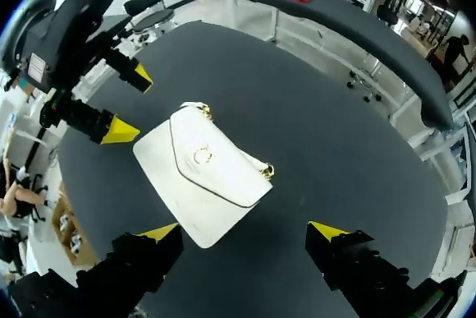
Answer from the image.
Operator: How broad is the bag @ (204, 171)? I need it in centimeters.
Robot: My estimate is 13.2 cm.
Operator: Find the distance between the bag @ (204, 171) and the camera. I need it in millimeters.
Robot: I'd estimate 232 mm.
